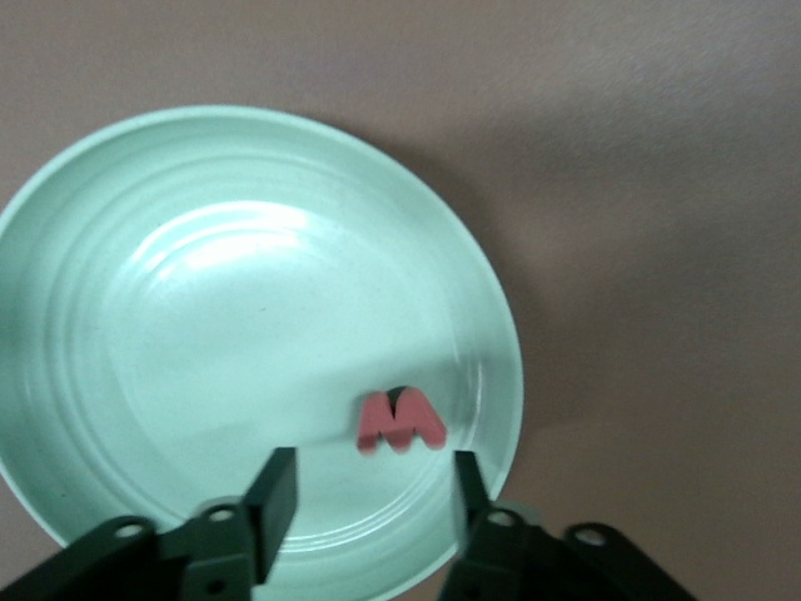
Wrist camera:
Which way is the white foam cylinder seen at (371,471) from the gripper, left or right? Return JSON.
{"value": null}
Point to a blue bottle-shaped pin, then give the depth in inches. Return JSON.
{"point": null, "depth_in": null}
